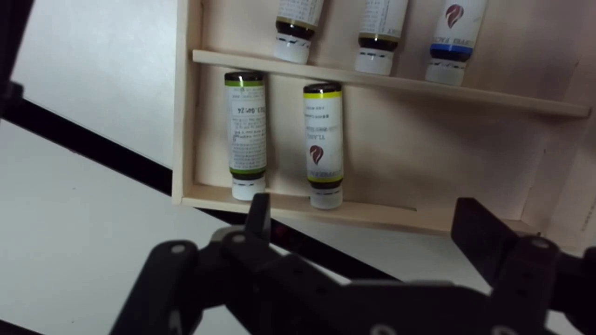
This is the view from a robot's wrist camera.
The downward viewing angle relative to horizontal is 72°.
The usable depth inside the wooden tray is 0.03 m.
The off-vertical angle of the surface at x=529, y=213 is 3°.
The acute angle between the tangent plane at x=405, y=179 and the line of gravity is 89°.
